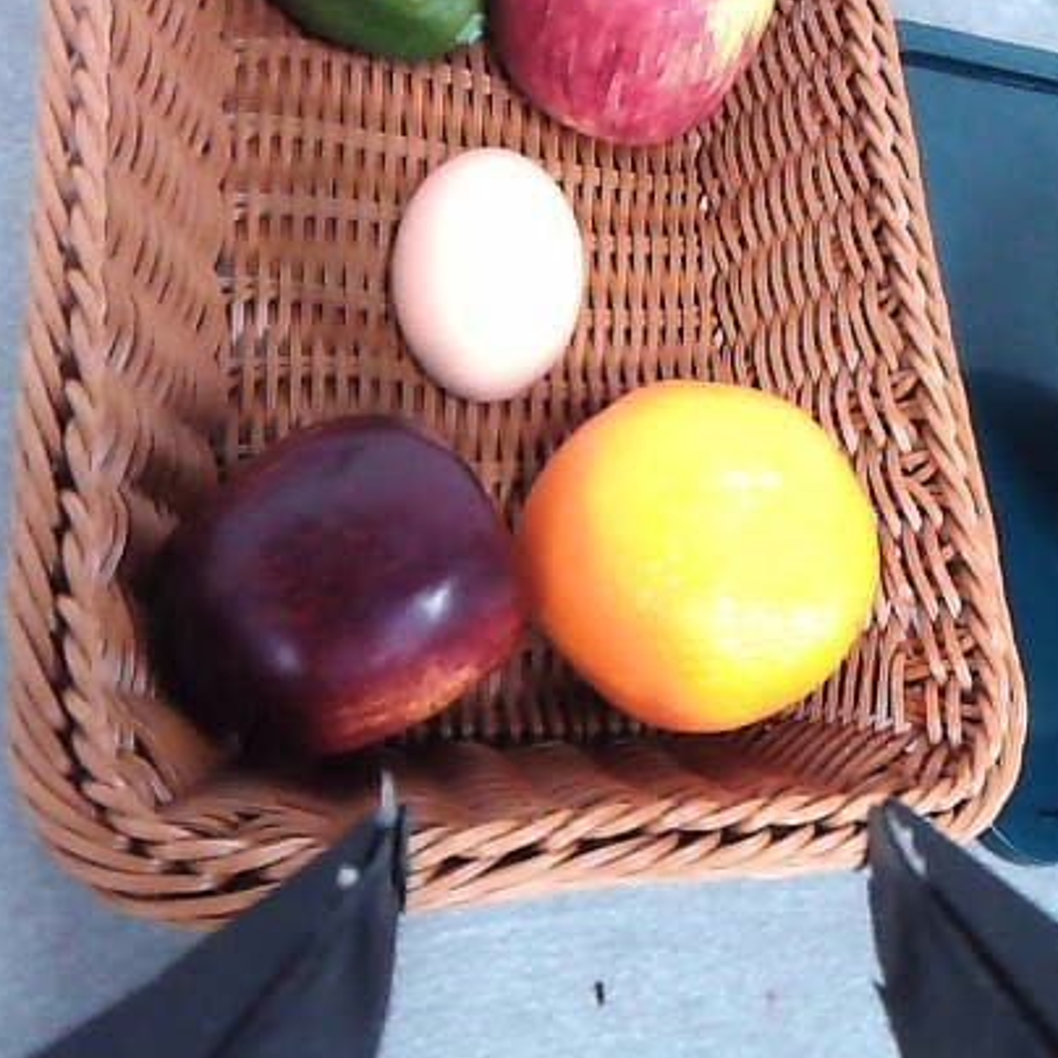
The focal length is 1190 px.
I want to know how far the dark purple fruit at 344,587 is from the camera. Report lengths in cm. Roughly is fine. It's about 21 cm away.
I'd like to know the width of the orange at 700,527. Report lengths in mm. That'd be about 73 mm.
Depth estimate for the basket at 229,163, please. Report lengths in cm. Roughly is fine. 29 cm or so.
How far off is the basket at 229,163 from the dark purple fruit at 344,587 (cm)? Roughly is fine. Just about 14 cm.
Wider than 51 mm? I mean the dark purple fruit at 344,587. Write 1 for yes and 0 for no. 1
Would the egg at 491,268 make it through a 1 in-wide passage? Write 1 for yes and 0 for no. 0
